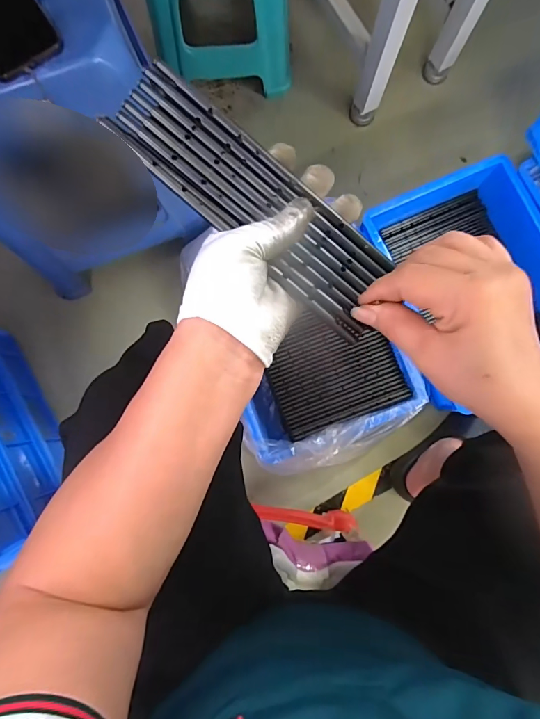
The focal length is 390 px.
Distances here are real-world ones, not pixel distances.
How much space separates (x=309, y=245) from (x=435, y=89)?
0.917 m

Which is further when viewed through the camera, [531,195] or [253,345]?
[531,195]

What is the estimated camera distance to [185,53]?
0.756 meters

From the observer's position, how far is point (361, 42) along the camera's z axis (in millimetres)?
727

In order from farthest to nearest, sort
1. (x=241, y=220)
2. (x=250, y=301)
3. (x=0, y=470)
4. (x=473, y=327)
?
1. (x=0, y=470)
2. (x=241, y=220)
3. (x=250, y=301)
4. (x=473, y=327)

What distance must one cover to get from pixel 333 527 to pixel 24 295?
75.5cm

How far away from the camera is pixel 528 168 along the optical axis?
76.4cm

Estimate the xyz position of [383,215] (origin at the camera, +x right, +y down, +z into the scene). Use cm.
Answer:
(21.2, -27.0, 74.0)

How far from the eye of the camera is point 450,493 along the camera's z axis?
0.417 m

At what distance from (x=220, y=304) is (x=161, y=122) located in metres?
0.131

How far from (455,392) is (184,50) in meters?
0.841

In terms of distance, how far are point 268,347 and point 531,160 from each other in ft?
2.663

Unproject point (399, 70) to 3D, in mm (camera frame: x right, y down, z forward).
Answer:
(304, -677, 922)

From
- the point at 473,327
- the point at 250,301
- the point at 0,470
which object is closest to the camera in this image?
the point at 473,327

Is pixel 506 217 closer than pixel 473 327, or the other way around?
pixel 473 327

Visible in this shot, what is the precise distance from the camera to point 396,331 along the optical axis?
24.9cm

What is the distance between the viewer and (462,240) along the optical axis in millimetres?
252

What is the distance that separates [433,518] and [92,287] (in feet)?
2.389

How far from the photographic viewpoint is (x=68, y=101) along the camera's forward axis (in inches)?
16.84

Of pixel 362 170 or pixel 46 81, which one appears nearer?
pixel 46 81

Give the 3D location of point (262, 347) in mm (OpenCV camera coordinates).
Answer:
(-5, -8, 248)

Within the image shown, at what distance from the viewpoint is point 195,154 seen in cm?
26.3

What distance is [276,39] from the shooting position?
767 millimetres
